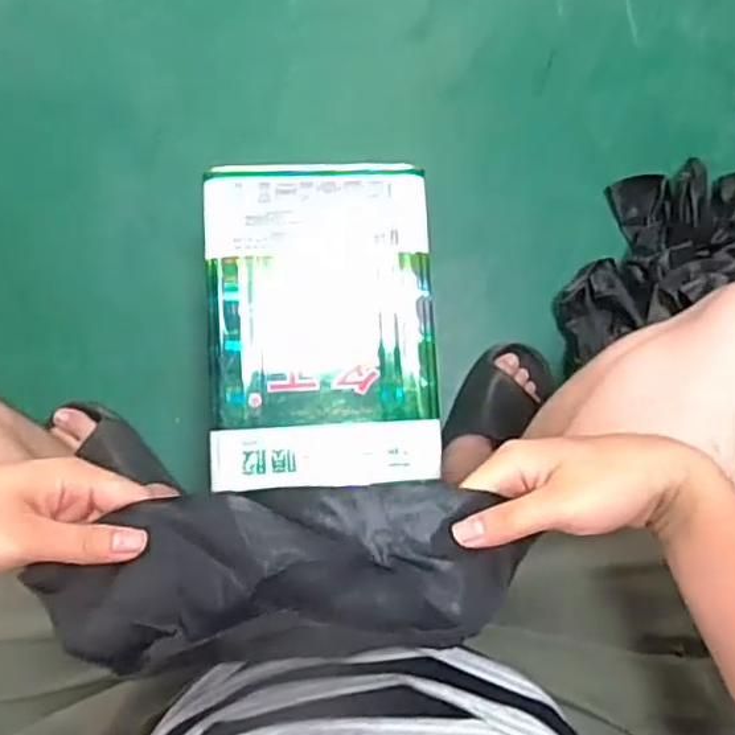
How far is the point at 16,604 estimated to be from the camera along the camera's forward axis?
50.8 centimetres

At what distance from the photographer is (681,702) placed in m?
0.55

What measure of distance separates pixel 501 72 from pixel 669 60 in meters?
0.25

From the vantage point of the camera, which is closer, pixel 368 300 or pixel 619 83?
pixel 368 300

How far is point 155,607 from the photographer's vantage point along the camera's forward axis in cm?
40.0

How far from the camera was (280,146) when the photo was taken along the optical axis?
1.01 m

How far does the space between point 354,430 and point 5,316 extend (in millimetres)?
499

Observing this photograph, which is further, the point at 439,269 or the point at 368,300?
the point at 439,269

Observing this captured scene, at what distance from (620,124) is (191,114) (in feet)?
1.89

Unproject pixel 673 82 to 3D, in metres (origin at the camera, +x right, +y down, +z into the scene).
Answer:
(0.428, -0.398, 1.079)

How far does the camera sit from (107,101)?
1.01 meters

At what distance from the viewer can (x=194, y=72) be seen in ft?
3.33

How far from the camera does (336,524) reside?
1.438ft

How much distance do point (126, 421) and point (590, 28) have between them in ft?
2.65

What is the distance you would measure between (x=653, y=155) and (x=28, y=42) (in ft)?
2.78

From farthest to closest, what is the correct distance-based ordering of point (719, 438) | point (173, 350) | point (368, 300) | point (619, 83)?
1. point (619, 83)
2. point (173, 350)
3. point (368, 300)
4. point (719, 438)

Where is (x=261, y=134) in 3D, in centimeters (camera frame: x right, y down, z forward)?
(-13.9, -30.5, 101.1)

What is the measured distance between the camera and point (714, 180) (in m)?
1.03

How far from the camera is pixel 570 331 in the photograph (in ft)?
3.24

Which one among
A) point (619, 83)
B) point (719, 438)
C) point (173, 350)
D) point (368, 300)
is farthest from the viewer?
point (619, 83)

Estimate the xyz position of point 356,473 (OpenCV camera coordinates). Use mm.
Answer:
(-11, 107, 786)

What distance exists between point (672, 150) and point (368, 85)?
0.43 meters
